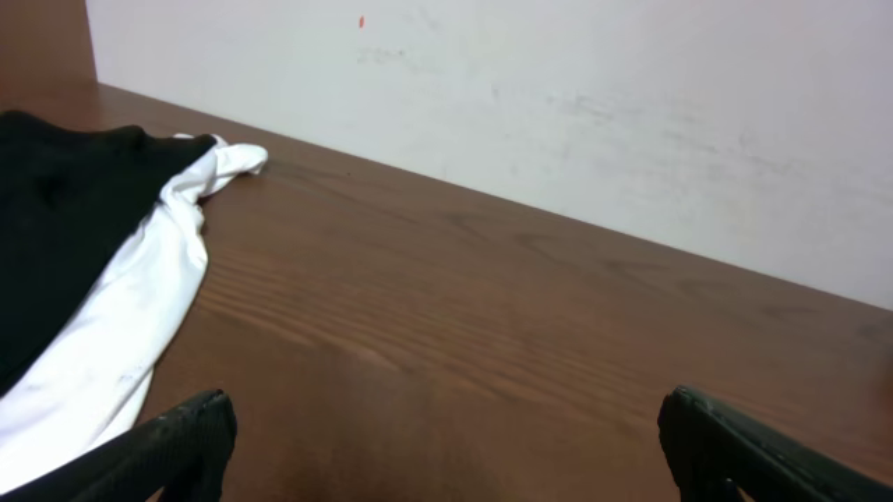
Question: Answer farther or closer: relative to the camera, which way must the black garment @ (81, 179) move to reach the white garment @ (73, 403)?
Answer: closer

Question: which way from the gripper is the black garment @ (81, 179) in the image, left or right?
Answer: left

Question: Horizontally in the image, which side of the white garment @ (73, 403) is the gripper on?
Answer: right

